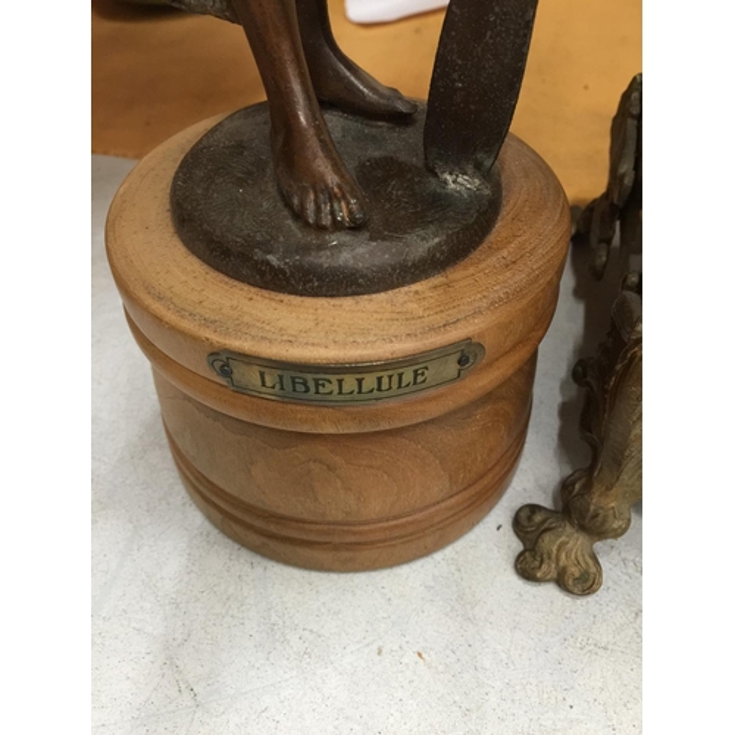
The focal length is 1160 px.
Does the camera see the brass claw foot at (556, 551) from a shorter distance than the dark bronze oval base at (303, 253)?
no
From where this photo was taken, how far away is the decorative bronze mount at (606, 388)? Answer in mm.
281 mm
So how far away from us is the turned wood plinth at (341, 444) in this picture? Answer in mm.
266 mm
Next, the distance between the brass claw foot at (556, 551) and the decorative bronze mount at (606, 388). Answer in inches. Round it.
2 in
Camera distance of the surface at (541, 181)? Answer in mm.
291 mm
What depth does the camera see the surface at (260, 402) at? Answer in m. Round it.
0.26 m
